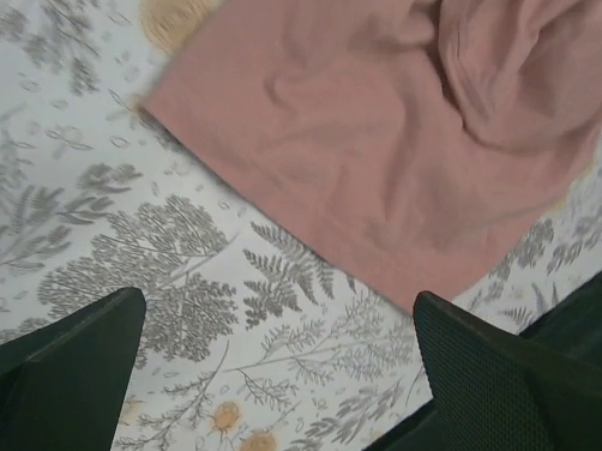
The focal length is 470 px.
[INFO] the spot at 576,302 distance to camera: 45 centimetres
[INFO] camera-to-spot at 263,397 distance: 32 centimetres
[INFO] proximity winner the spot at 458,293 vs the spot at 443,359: the spot at 443,359
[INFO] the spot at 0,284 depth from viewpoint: 24 centimetres
